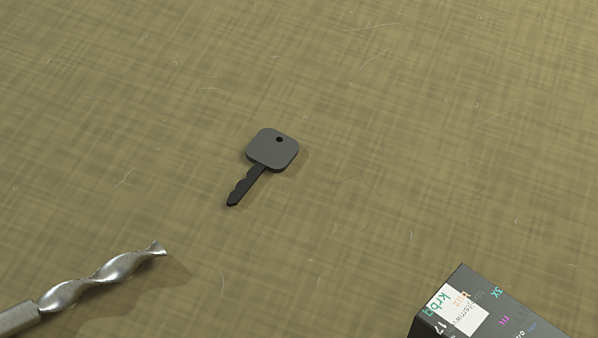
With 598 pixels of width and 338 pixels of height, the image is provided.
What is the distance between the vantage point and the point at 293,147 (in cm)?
53.2

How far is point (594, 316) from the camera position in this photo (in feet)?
1.593

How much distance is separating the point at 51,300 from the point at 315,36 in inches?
9.25

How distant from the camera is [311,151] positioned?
0.536m

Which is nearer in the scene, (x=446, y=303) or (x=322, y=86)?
(x=446, y=303)

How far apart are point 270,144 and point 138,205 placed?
0.080 meters

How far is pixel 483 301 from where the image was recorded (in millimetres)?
433

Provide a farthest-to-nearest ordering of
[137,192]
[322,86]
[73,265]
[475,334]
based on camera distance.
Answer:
1. [322,86]
2. [137,192]
3. [73,265]
4. [475,334]

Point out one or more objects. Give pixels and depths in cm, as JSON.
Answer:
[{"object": "key", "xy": [264, 159], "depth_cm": 52.4}]

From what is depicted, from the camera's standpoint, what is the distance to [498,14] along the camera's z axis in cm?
62.2

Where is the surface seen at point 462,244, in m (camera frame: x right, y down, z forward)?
(0.084, 0.039, 0.506)

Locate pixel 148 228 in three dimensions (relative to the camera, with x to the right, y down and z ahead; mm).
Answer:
(-76, 30, 493)

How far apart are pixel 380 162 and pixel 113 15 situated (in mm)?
187

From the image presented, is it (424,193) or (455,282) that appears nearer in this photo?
(455,282)

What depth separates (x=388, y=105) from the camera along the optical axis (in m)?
0.563

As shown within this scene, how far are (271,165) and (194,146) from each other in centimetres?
4.4

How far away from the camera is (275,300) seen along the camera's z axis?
0.474 metres

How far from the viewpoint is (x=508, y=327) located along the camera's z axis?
42.6 centimetres
